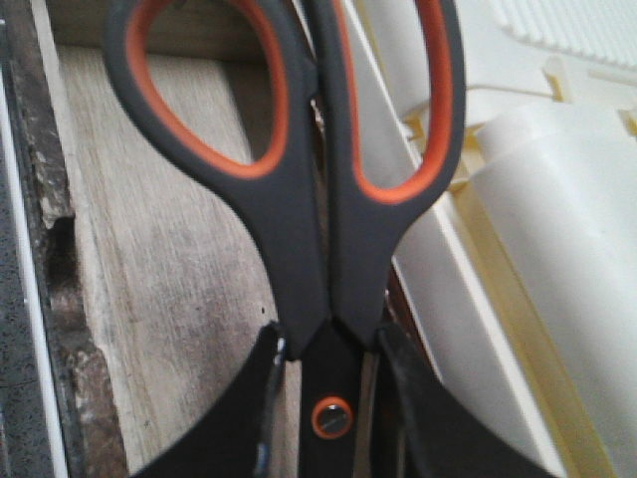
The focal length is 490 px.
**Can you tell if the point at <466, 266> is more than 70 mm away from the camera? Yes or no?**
Yes.

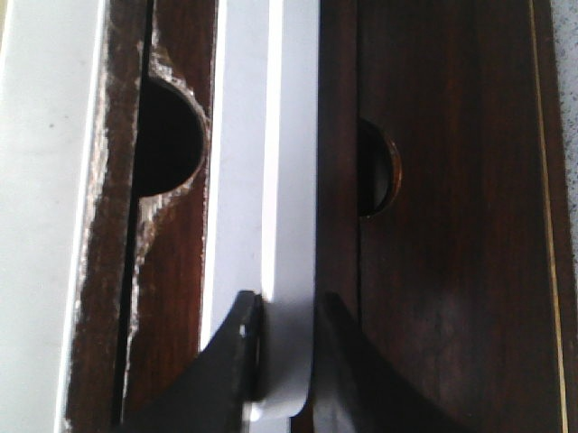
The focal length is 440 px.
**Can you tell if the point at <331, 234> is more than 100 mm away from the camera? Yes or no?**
Yes.

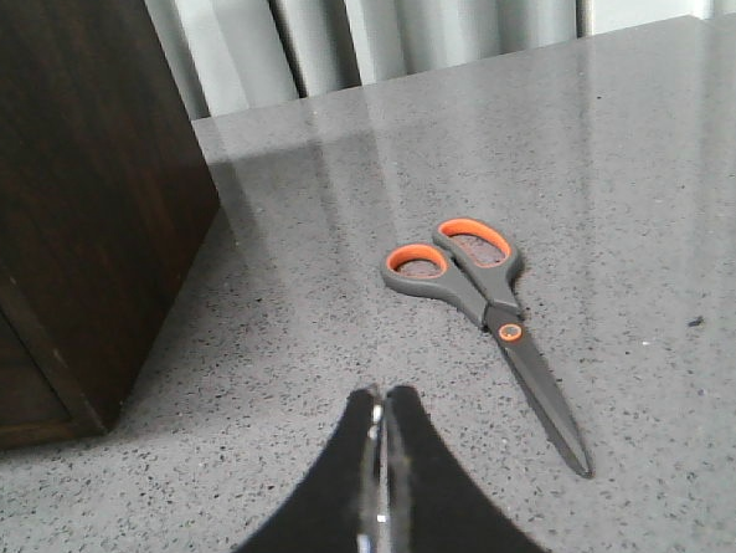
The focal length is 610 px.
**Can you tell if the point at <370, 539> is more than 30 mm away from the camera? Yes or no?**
Yes.

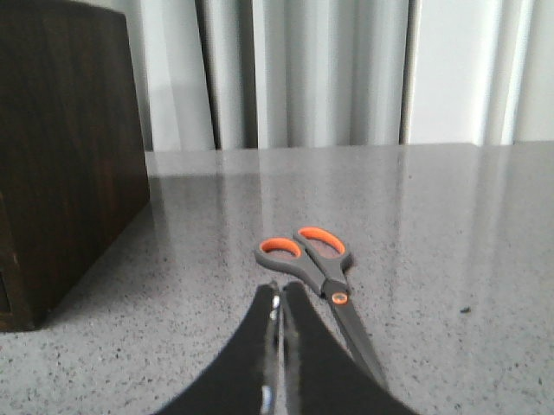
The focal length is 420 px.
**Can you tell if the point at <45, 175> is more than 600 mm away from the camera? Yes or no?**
No.

